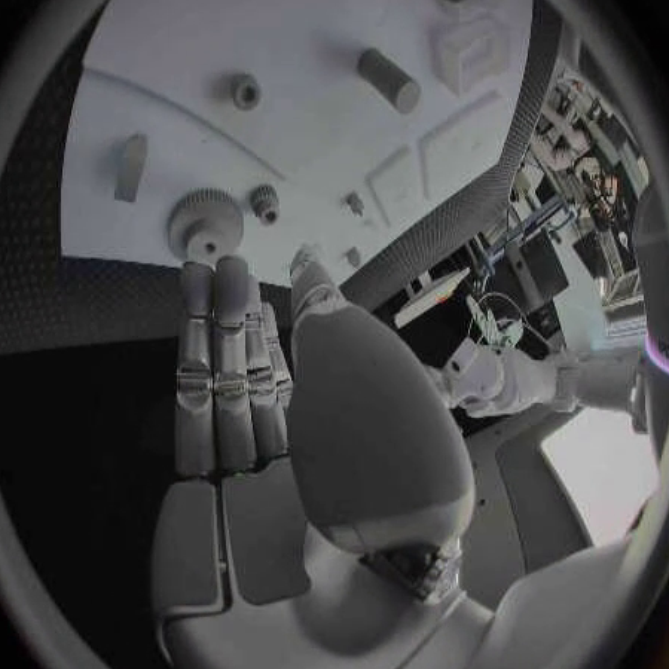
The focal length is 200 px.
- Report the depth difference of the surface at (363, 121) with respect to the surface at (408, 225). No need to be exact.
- Approximately -7 inches.
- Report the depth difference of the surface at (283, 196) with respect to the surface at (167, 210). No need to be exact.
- Approximately 2 inches.
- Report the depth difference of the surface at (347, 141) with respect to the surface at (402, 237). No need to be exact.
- Approximately -8 inches.
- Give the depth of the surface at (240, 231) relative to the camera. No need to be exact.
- Approximately 6 inches.
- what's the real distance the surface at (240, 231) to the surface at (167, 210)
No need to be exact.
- Approximately 2 inches.
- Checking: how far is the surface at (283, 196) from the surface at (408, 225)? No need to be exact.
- Approximately 9 inches.
